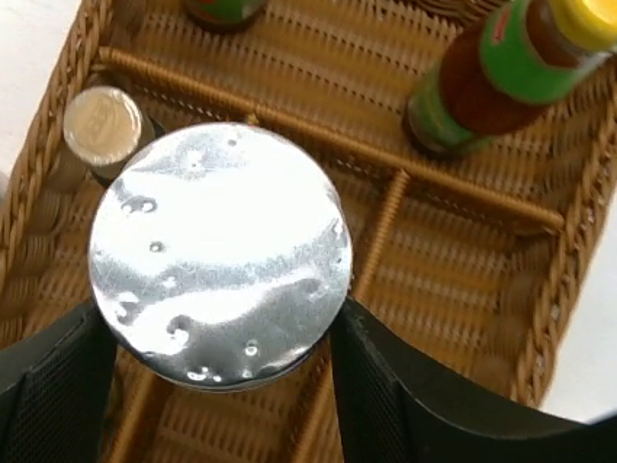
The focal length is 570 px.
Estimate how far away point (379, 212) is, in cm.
29.9
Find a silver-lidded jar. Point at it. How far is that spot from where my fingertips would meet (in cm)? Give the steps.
Where the fingertips would meet: pixel (224, 304), depth ≈ 14.9 cm
Silver-lidded jar: pixel (219, 254), depth ≈ 12.6 cm
Ahead = object depth - fingertip depth = 12.6 - 14.9 = -2.3 cm
Right of the fingertips ≈ 0.0 cm
Down from the fingertips ≈ -1.3 cm
Total distance = √(ahead² + right² + down²) = √((-2.3)² + 0.0² + (-1.3)²) = 2.6 cm
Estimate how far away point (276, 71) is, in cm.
35.0
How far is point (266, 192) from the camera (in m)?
0.126
